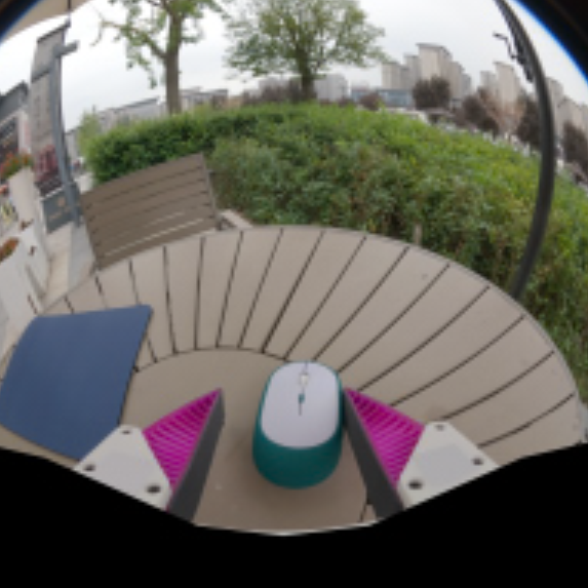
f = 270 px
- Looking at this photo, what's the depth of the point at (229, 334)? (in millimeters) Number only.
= 266
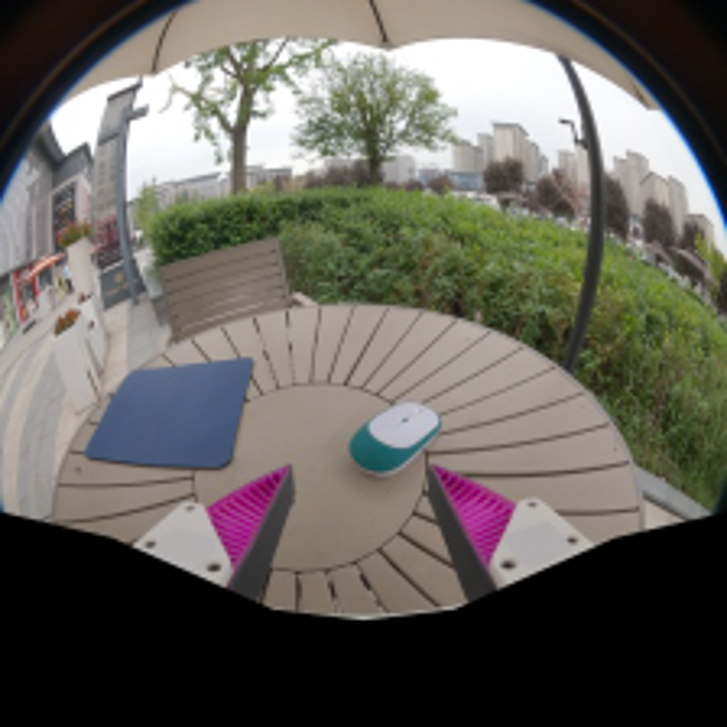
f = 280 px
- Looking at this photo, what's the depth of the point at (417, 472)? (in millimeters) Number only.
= 250
